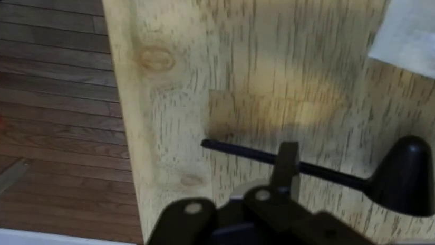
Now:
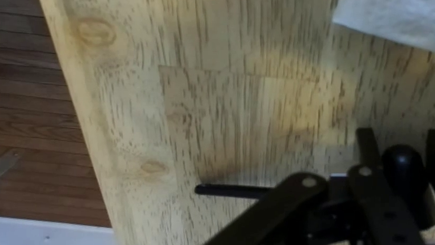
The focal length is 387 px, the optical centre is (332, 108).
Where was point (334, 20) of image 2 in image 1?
[369, 54]
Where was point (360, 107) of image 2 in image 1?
[386, 131]
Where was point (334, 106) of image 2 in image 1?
[363, 129]
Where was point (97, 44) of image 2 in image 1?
[157, 69]
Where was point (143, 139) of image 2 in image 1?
[186, 155]
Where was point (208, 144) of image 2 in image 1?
[245, 161]
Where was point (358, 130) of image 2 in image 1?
[382, 151]
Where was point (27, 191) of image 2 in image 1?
[17, 201]
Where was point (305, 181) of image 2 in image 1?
on the gripper
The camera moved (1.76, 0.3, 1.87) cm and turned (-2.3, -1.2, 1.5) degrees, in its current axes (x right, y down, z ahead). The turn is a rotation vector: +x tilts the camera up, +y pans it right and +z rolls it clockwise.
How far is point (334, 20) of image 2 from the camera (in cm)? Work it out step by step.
Match in image 1: (369, 54)
Lens distortion: small
Without the rotation = (369, 54) rotated by (2.3, 1.2, -1.5) degrees = (376, 37)
Shift in x = 376 - 334 = 42 px
Pixels from centre = 376 - 332 = 44 px
Depth = (focal length · move right - pixels from centre · move ahead) / shift = (387 · 1.76 - 44 · 1.87) / 42 = (681.12 - 82.28) / 42 = 598.84 / 42 = 14.3 cm
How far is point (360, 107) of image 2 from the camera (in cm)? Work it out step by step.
Match in image 1: (386, 131)
Lens distortion: small
Without the rotation = (386, 131) rotated by (2.3, 1.2, -1.5) degrees = (395, 114)
Shift in x = 395 - 360 = 35 px
Pixels from centre = 395 - 332 = 63 px
Depth = (focal length · move right - pixels from centre · move ahead) / shift = (387 · 1.76 - 63 · 1.87) / 35 = (681.12 - 117.81) / 35 = 563.31 / 35 = 16.1 cm
